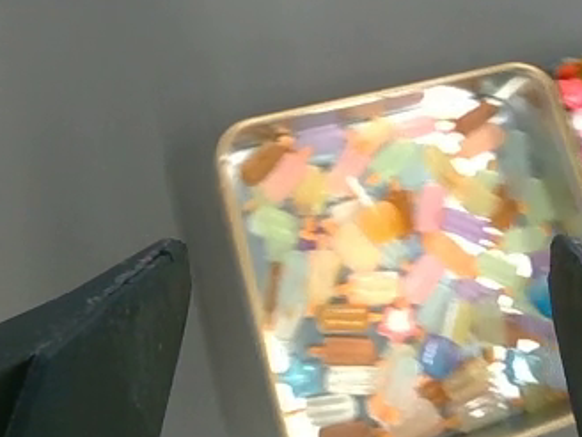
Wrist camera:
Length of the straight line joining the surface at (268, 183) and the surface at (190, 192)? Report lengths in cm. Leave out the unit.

4.4

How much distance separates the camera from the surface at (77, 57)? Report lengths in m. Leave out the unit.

0.397

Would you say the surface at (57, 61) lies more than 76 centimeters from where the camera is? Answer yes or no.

No

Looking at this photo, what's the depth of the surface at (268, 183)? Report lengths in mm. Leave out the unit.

383

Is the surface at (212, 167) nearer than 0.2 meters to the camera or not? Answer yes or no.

No

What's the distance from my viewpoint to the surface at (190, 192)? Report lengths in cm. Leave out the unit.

38.9

